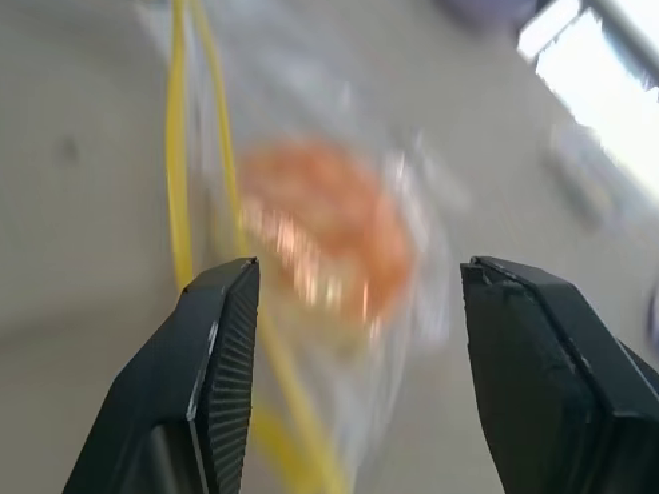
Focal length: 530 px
Please report the distance between the lens and the snack at column 328, row 231. No need to be exact. Tell me briefly.
Answer:
Maybe 215 mm.
What's the distance from my viewpoint to the spot at pixel column 531, row 307? No need to be exact. Answer in a sentence.
Answer:
It's roughly 76 mm from the lens.
As seen in the photo, which lies farther from the camera: the spot at pixel column 598, row 184 or the spot at pixel column 233, row 275? Tell me briefly.
Answer:
the spot at pixel column 598, row 184
Where along the depth axis is the spot at pixel column 39, row 160, counting from the camera? No need to be exact. Tell me briefly.
Answer:
Close to 184 mm.
